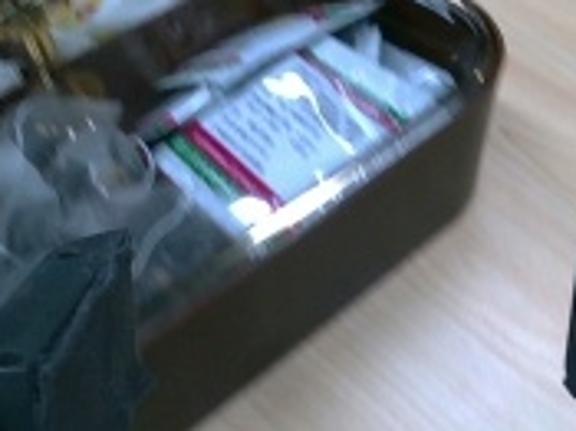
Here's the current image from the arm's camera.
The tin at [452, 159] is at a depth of 0.24 m.
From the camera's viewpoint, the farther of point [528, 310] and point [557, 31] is point [557, 31].
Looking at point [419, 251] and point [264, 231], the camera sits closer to point [264, 231].
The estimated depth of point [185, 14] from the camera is 0.29 m.
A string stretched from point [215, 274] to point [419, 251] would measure 0.10 m.
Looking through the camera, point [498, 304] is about 0.25 m away.
